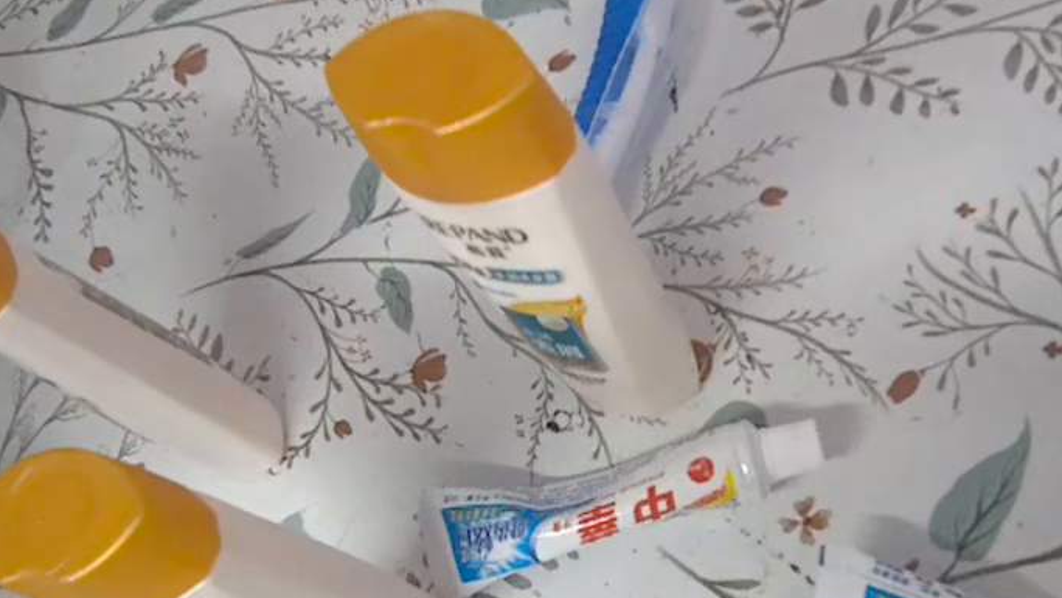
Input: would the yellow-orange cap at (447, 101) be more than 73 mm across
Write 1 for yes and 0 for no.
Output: 0
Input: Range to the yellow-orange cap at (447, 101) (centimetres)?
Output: 16.7 cm
